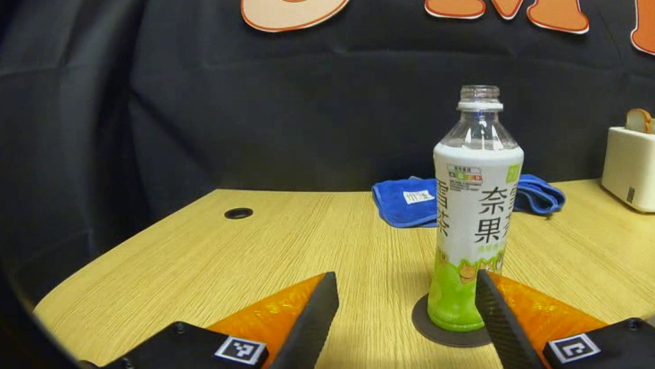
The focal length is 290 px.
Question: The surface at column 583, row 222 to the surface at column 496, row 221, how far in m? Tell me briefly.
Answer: ~0.326 metres

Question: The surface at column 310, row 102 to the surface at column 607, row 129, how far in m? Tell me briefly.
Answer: ~0.625 metres

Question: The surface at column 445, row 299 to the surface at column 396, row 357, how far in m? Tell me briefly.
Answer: ~0.065 metres

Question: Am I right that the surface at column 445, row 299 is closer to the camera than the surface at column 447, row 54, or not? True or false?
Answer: true

